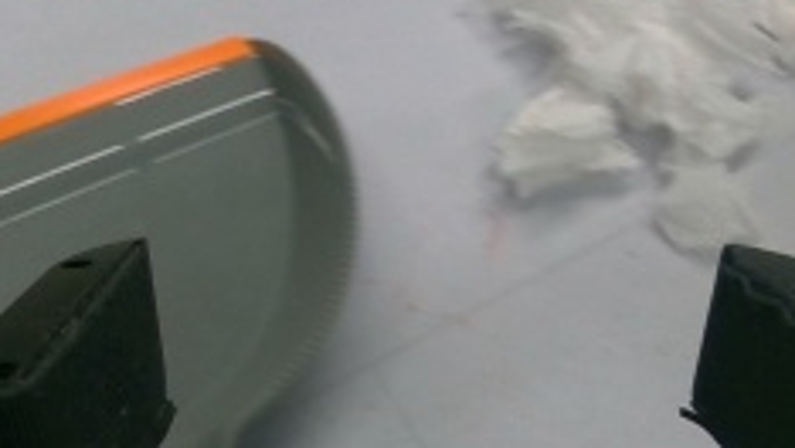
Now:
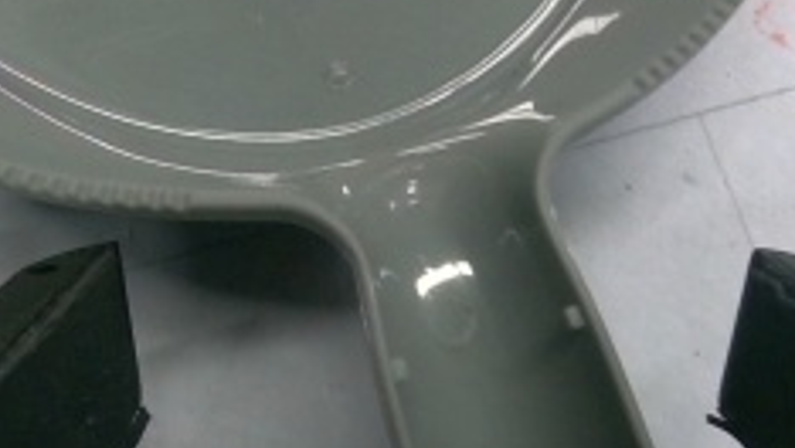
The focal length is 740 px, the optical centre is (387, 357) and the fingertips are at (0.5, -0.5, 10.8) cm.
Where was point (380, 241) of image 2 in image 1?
out of view
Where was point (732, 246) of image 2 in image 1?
[405, 441]
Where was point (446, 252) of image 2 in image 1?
out of view
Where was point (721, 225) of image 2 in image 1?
[396, 430]
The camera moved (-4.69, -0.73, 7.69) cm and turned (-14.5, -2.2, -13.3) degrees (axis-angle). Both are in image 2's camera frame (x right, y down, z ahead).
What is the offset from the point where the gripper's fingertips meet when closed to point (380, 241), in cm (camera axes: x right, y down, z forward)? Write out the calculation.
Same point in image 1: out of view, so can't triangulate
Depth ≈ 10.5 cm
Right of the camera = (x - centre x) · depth / focal length = (380 - 387) · 10.5 / 740 = -0.1 cm
Down from the camera = (y - centre y) · depth / focal length = (241 - 357) · 10.5 / 740 = -1.6 cm
From the fingertips = (right, down, depth) - fingertips = (-0.1, -1.6, 10.5) - (0.5, -0.5, 10.8) = (-0.6, -1.1, -0.3) cm
Between the fingers? maybe
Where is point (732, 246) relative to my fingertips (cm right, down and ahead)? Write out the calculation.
Same point in image 1: (405, 441)
Lens distortion: small
Corrected for the turn = (405, 441) rotated by (14.5, 2.2, 13.3) degrees = (435, 260)
Shift in x = 435 - 732 = -297 px
Pixels from centre = 435 - 387 = 48 px
Depth = (focal length · move right - pixels from centre · move ahead) / shift = (740 · (-4.69) - 48 · 7.69) / (-297) = (-3470.6 - 369.12) / (-297) = -3839.72 / (-297) = 12.9 cm
Right of the camera = (x - centre x) · depth / focal length = (732 - 387) · 12.9 / 740 = 6.0 cm
Down from the camera = (y - centre y) · depth / focal length = (246 - 357) · 12.9 / 740 = -1.9 cm
From the fingertips = (right, down, depth) - fingertips = (6.0, -1.9, 12.9) - (0.5, -0.5, 10.8) = (5.5, -1.4, 2.1) cm
Between the fingers? no
